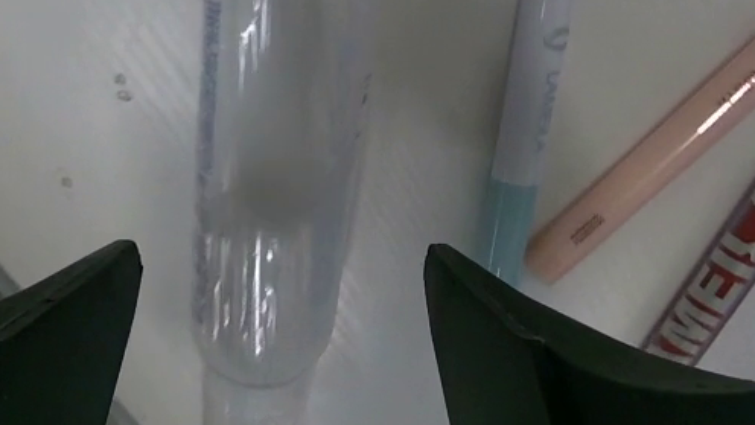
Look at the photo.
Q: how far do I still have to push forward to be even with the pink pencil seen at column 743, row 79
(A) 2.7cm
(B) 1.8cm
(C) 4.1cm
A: C
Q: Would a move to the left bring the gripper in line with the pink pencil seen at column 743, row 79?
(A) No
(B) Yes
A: A
